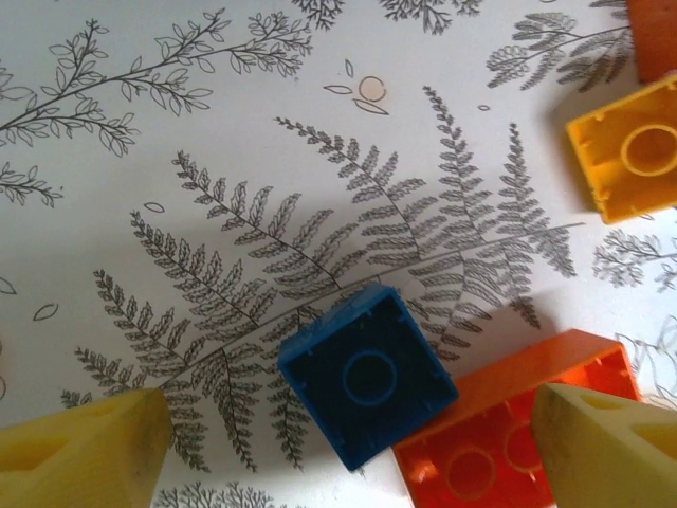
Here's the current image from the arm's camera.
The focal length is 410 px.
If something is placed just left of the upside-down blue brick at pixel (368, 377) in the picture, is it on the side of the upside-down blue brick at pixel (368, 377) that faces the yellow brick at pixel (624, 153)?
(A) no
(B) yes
A
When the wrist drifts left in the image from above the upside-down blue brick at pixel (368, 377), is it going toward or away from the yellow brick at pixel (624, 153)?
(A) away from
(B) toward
A
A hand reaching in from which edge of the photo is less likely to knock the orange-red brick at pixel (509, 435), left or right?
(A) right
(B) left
B
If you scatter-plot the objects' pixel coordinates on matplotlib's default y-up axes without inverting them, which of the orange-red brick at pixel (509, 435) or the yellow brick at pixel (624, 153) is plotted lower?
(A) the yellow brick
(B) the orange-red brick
A
